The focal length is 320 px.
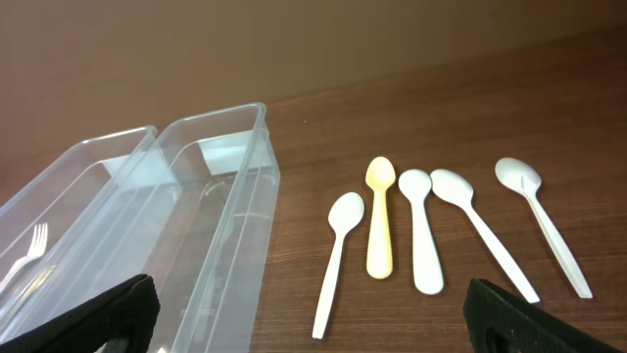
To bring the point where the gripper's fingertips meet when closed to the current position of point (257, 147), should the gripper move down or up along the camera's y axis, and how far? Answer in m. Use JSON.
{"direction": "up", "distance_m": 0.063}

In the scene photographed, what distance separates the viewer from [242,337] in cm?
24.5

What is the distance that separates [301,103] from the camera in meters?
0.586

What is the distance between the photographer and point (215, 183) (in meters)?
0.442

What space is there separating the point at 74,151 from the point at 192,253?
219mm

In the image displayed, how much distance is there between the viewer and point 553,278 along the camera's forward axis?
0.774ft

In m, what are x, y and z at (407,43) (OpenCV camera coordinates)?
(0.167, -0.228, 0.549)

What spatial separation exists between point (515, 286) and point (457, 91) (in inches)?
13.01

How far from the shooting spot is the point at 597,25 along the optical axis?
52.3 centimetres

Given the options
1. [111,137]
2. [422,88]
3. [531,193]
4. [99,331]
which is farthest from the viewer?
[422,88]

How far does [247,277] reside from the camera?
272 mm

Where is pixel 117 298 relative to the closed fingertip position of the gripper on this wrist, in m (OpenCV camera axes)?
(-0.047, -0.005, -0.018)

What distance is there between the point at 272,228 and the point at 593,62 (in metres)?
0.512

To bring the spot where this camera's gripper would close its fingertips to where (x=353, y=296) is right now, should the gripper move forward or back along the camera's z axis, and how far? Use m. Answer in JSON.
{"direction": "forward", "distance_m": 0.170}

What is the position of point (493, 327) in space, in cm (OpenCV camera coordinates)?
(4.7, 3.9, 8.0)

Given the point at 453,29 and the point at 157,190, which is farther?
the point at 453,29

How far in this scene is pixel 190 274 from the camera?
0.326 metres

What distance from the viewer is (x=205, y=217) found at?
392 millimetres

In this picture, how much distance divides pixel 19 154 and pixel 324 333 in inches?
33.72

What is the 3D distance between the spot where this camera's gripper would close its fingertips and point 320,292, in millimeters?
193

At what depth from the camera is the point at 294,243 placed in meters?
0.327

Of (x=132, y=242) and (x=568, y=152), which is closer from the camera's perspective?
(x=568, y=152)

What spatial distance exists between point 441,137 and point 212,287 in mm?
328

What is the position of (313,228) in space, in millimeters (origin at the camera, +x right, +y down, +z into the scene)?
(2, 56, 335)

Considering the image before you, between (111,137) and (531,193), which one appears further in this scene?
(111,137)

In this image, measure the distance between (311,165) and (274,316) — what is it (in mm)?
208

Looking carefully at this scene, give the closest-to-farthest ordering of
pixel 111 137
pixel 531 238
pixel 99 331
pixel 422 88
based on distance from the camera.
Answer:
pixel 99 331
pixel 531 238
pixel 111 137
pixel 422 88
